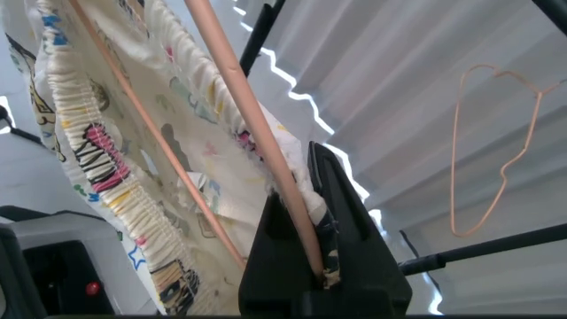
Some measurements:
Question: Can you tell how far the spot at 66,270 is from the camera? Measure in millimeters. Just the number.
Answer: 709

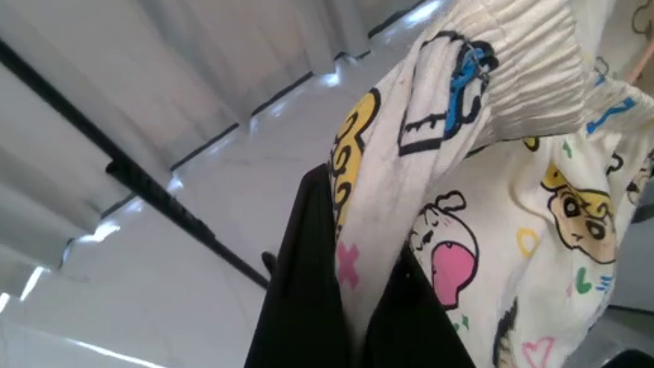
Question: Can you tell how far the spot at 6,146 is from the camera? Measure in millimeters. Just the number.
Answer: 1106

